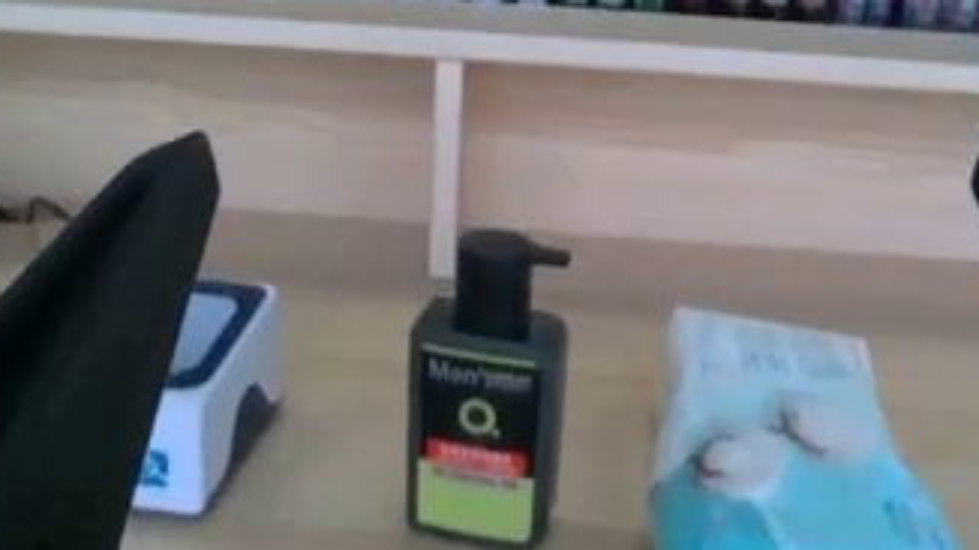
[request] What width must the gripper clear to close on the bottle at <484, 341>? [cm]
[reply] 5.7 cm
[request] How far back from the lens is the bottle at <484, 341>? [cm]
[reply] 36.5 cm
